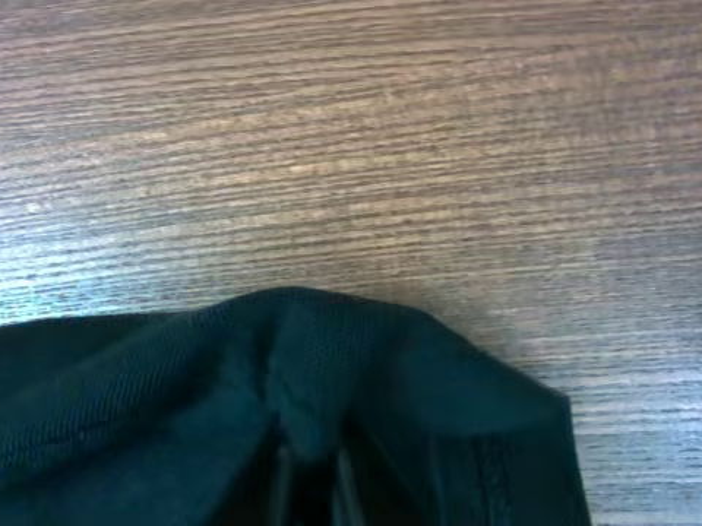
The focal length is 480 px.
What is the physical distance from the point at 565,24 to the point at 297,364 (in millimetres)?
105

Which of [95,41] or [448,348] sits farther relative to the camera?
[95,41]

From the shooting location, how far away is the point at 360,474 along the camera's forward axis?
6.7 cm

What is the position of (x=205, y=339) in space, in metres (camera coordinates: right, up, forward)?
(-0.033, -0.017, 0.105)

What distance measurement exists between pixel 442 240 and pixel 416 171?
0.059 ft

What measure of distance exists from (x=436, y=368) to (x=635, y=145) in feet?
0.23

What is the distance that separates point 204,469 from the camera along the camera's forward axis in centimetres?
10.7

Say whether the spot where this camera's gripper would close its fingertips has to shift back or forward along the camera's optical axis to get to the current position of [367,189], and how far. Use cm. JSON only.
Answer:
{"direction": "forward", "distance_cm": 2.1}

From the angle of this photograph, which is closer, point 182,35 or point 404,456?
point 404,456

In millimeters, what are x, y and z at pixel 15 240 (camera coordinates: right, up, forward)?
(-90, 6, 121)

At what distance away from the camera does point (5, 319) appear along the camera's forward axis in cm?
11.8

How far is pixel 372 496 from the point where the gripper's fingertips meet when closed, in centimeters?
3.5

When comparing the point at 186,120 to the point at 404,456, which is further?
the point at 186,120

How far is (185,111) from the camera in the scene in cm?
12.3

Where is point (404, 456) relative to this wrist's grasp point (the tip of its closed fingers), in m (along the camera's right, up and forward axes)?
(0.017, -0.007, 0.008)

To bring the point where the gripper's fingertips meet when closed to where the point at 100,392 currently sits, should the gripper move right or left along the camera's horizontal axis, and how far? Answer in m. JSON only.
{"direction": "left", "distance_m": 0.051}

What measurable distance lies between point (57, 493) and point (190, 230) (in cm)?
7.0

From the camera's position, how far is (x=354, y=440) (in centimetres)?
7.8

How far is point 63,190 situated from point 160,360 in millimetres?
56

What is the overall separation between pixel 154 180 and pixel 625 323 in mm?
117

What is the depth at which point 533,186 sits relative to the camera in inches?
4.47

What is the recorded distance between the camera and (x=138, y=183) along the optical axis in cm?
12.1

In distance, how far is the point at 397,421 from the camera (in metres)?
0.10

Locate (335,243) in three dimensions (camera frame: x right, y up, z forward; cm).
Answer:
(-0.4, 0.5, 11.5)

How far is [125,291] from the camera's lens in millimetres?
116
